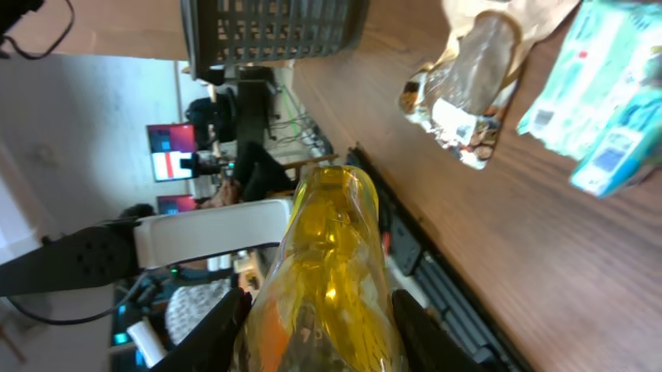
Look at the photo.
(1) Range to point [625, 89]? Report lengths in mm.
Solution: approximately 224mm
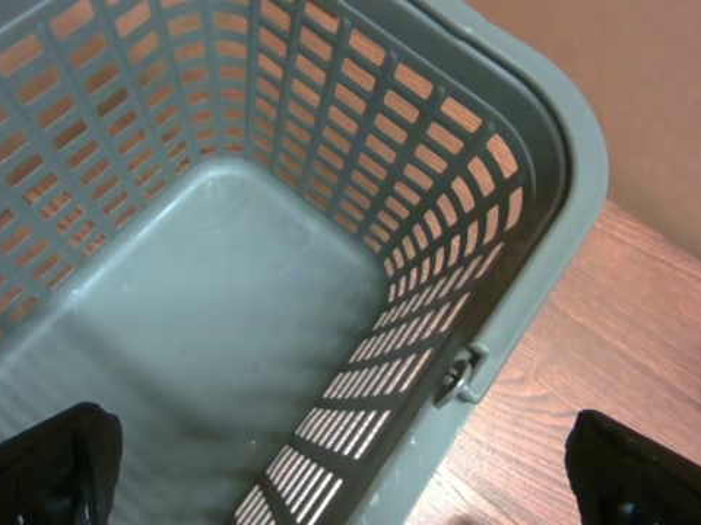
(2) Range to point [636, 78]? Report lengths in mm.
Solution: approximately 473mm
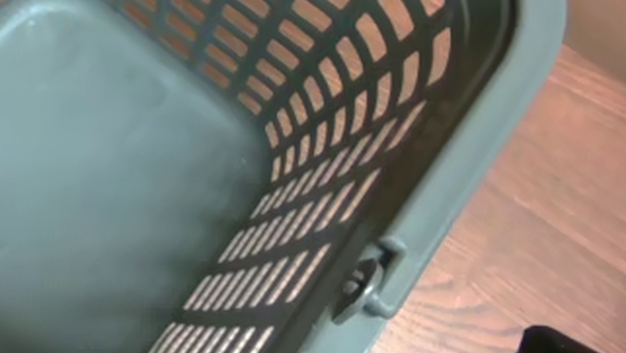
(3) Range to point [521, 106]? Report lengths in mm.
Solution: approximately 222mm
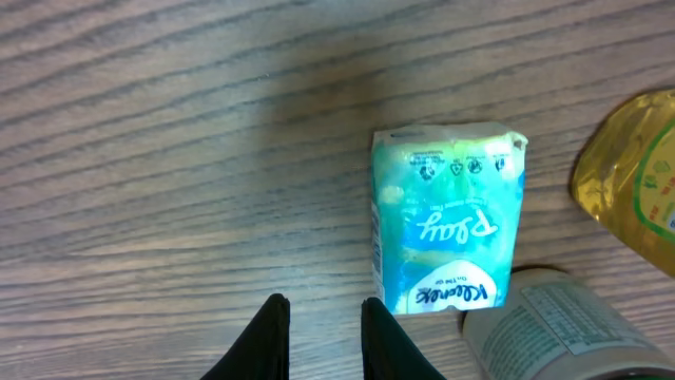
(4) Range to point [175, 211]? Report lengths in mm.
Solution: approximately 148mm
